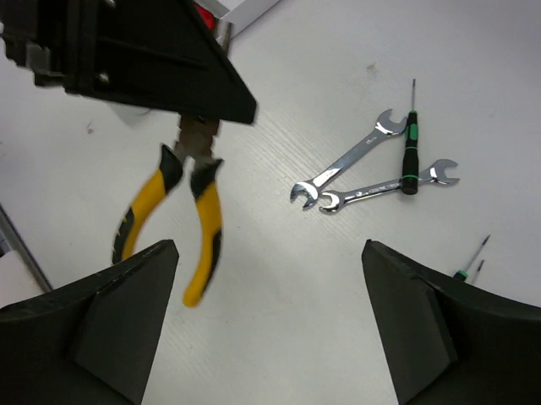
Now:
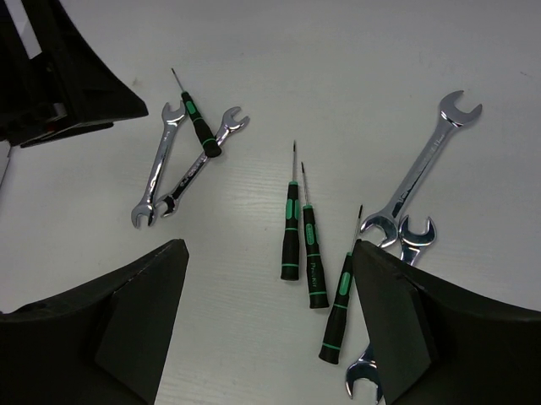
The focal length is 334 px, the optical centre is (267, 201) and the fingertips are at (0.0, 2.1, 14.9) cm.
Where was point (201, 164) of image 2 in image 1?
[387, 189]
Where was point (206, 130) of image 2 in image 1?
[415, 164]
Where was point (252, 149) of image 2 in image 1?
[442, 212]
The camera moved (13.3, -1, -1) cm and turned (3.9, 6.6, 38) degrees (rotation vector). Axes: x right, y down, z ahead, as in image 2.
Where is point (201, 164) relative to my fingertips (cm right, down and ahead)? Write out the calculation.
Same point in image 1: (387, 189)
Lens distortion: small
Corrected for the turn = (387, 189) rotated by (-3.9, -6.6, -38) degrees = (323, 154)
Parallax in x = 323 - 201 = 122 px
Pixels from centre = 323 - 267 = 56 px
Depth = (focal length * move right - pixels from centre * move ahead) / parallax = (334 * 13.3 - 56 * (-1)) / 122 = (4442.2 - (-56)) / 122 = 4498.2 / 122 = 36.9 cm
Right of the camera = (x - centre x) * depth / focal length = (201 - 267) * 36.9 / 334 = -7.3 cm
Down from the camera = (y - centre y) * depth / focal length = (164 - 201) * 36.9 / 334 = -4.1 cm
From the fingertips = (right, down, depth) - fingertips = (-7.3, -4.1, 36.9) - (0.0, 2.1, 14.9) = (-7.3, -6.2, 22.0) cm
Between the fingers? no
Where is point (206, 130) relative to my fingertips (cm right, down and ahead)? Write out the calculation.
Same point in image 1: (415, 164)
Lens distortion: small
Corrected for the turn = (415, 164) rotated by (-3.9, -6.6, -38) degrees = (328, 119)
Parallax in x = 328 - 206 = 122 px
Pixels from centre = 328 - 267 = 61 px
Depth = (focal length * move right - pixels from centre * move ahead) / parallax = (334 * 13.3 - 61 * (-1)) / 122 = (4442.2 - (-61)) / 122 = 4503.2 / 122 = 36.9 cm
Right of the camera = (x - centre x) * depth / focal length = (206 - 267) * 36.9 / 334 = -6.7 cm
Down from the camera = (y - centre y) * depth / focal length = (130 - 201) * 36.9 / 334 = -7.8 cm
From the fingertips = (right, down, depth) - fingertips = (-6.7, -7.8, 36.9) - (0.0, 2.1, 14.9) = (-6.7, -9.9, 22.0) cm
Between the fingers? no
